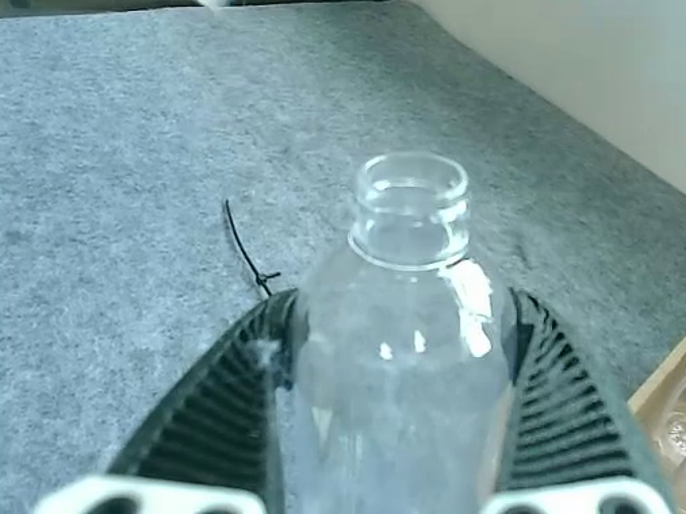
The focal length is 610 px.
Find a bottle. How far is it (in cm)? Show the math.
Position in the image: (403, 325)
Endpoints: (292, 333), (514, 333)
Span in the image = 514 − 292 = 222 px
Physical span ≈ 4.1 cm
Distance from the camera = focal length × physical span ÷ span in the image = 610 × 4.1 ÷ 222 = 11.3 cm
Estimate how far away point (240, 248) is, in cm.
35.0
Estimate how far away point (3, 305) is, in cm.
29.0
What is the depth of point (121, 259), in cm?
32.7
